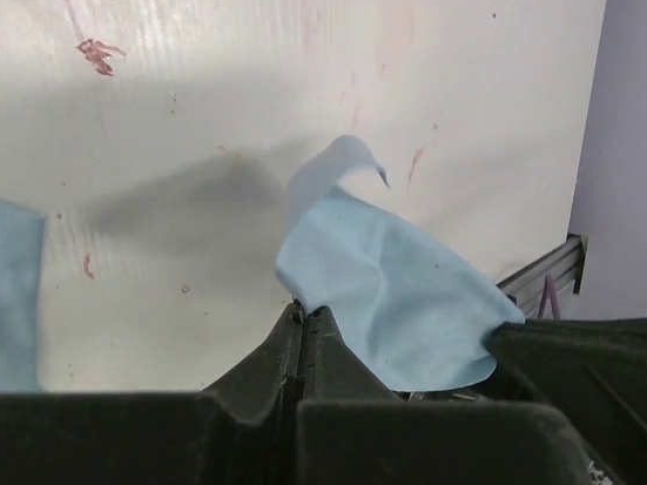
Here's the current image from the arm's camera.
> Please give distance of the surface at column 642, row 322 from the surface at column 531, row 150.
~13.5 inches.
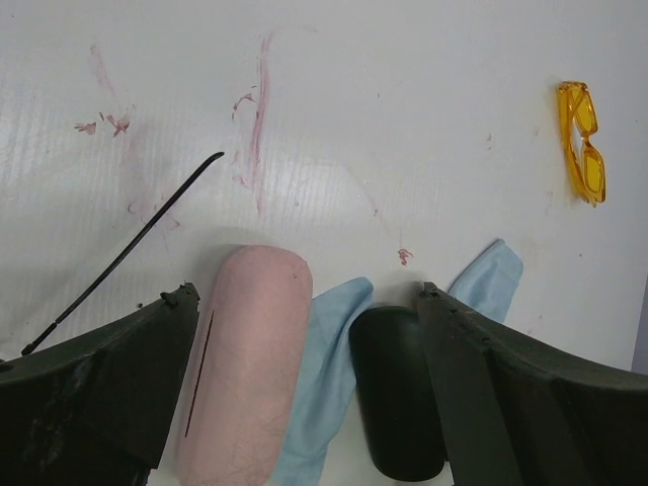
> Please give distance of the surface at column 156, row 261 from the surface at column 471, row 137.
~11.5 inches.
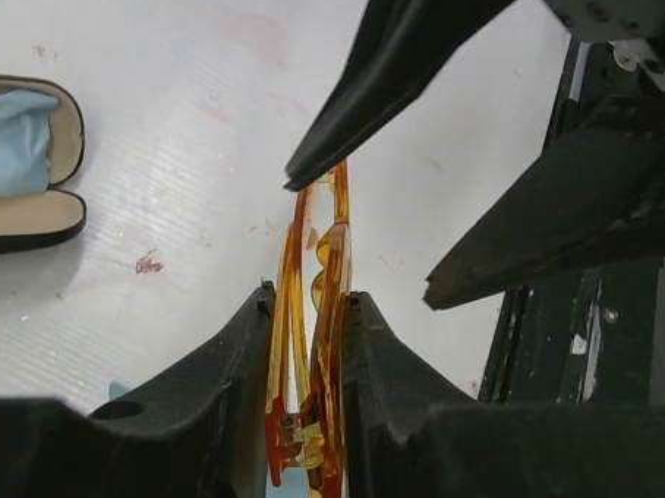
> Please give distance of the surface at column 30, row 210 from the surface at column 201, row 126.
~4.8 inches.
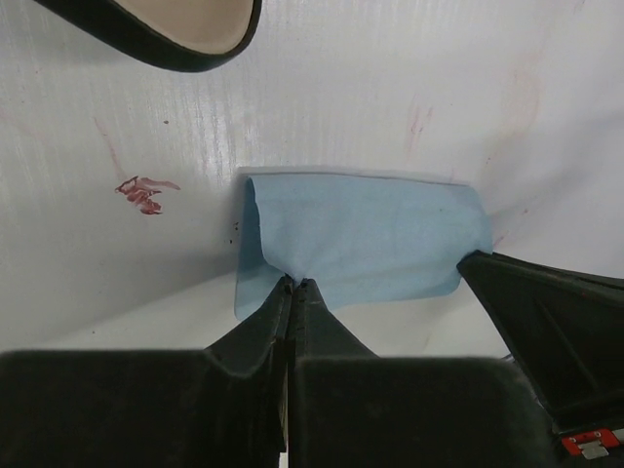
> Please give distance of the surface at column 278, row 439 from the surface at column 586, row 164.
~12.2 inches.
